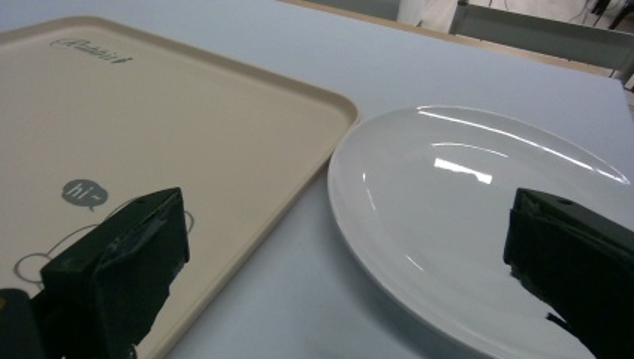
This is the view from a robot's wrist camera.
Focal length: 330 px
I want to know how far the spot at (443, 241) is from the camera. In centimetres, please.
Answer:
About 18.9 centimetres
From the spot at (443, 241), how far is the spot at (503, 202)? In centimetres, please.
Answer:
About 6.1 centimetres
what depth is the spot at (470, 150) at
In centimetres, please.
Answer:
About 25.4 centimetres
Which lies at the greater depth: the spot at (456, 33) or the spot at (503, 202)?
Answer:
The spot at (456, 33)
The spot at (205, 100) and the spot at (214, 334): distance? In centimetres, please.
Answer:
About 19.8 centimetres
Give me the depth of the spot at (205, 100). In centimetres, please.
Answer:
About 28.0 centimetres
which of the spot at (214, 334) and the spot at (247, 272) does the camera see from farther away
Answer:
The spot at (247, 272)
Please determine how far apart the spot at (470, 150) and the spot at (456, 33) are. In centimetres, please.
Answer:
About 163.2 centimetres
